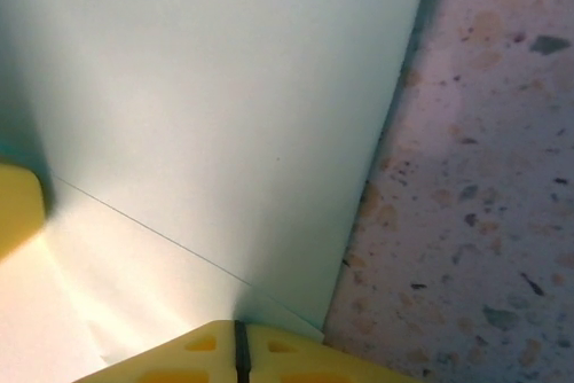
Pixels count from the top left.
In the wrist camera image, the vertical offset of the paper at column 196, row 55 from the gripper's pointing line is 5.6 centimetres up.
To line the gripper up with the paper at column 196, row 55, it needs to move 0.9 centimetres to the left.
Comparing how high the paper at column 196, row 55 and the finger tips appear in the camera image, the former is higher.
